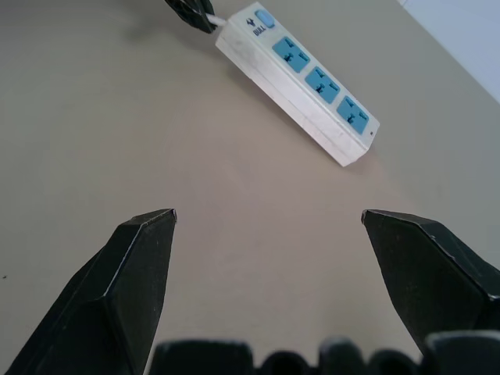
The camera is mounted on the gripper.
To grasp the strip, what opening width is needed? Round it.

~0.06 m

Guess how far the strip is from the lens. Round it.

~0.29 m

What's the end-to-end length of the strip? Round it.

~0.18 m

